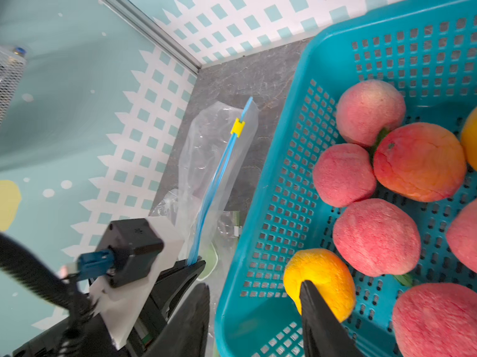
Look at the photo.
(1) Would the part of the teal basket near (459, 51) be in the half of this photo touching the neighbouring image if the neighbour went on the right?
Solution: Yes.
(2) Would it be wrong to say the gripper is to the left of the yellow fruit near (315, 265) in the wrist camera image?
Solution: No.
